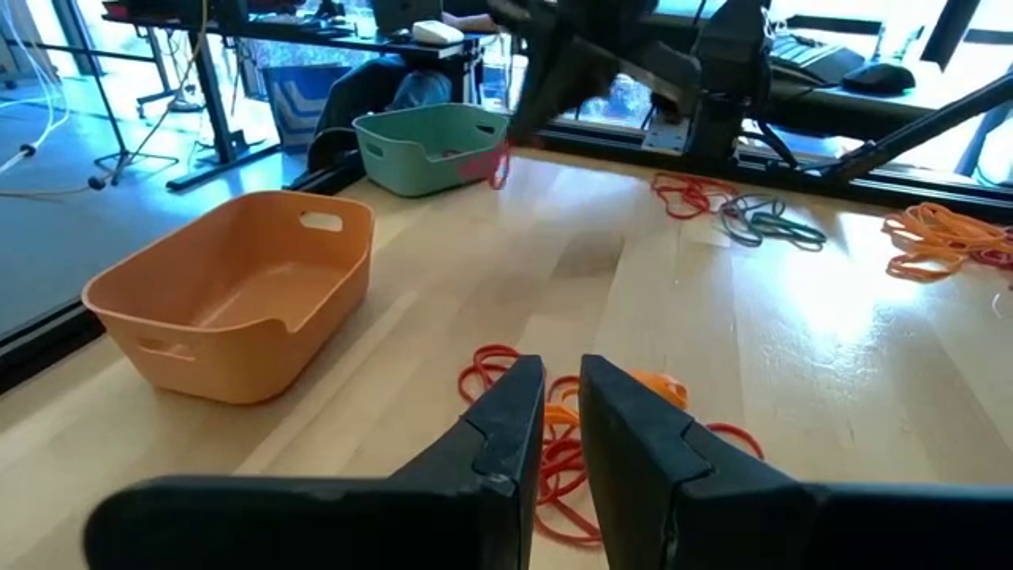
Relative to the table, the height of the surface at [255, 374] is 27 millimetres.
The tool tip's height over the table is 132 millimetres.
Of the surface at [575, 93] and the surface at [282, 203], the surface at [282, 203] is lower.
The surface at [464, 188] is 0 millimetres above the table.
